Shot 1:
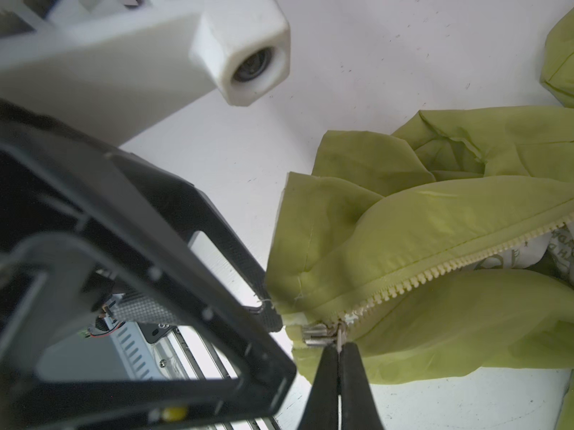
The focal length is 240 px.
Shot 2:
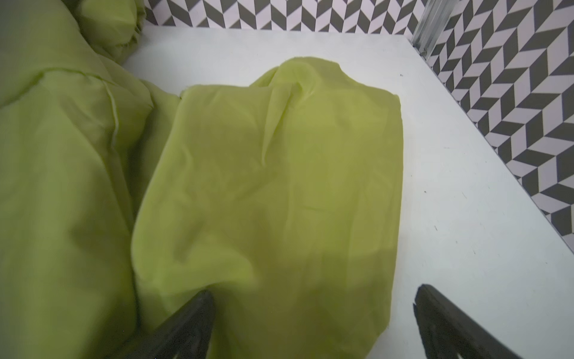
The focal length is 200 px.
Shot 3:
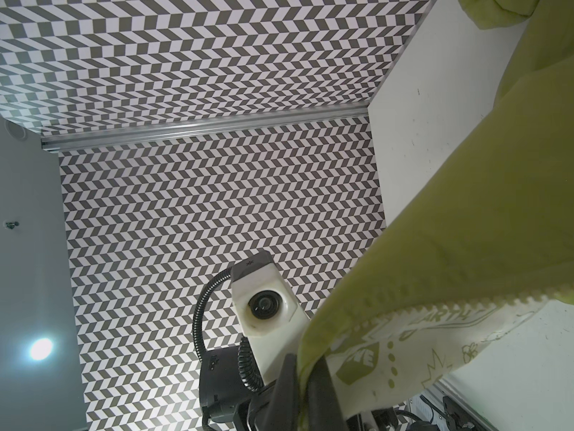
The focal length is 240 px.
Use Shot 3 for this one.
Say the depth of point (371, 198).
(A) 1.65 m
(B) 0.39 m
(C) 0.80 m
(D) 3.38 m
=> C
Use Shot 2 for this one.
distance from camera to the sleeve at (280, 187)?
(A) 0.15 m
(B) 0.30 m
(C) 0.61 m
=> A
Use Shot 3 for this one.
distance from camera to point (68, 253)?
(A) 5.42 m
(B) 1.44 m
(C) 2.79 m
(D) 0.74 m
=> D
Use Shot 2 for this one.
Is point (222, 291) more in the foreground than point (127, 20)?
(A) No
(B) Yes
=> B
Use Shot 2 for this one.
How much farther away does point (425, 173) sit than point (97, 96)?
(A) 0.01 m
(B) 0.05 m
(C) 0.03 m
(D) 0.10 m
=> D
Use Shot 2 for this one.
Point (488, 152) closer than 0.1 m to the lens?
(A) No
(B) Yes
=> A
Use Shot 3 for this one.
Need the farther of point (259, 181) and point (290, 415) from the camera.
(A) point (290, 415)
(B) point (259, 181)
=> B
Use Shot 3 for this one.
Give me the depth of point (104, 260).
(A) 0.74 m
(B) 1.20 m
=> A
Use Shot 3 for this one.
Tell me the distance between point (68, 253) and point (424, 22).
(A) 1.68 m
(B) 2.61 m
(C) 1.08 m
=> C
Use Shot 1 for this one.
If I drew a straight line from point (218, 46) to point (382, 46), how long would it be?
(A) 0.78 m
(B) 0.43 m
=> B
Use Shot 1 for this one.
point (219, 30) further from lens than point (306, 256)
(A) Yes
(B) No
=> B
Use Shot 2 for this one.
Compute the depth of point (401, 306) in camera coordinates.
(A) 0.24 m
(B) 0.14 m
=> B
